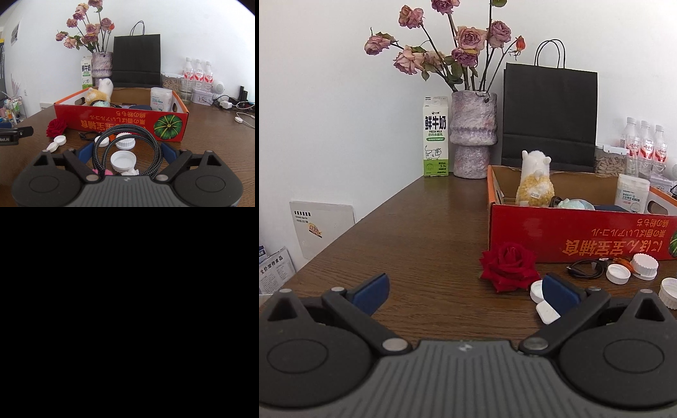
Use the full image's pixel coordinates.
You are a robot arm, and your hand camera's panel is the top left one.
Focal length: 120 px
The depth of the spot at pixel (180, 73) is six hundred one millimetres.
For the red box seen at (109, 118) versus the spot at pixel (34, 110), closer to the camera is the red box seen at (109, 118).
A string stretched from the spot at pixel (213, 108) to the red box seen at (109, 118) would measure four hundred eighty-four millimetres.
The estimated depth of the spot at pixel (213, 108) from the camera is four hundred fifty-one millimetres.
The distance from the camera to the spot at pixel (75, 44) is five hundred twenty-three millimetres.
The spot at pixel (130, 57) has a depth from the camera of five hundred fifty millimetres.
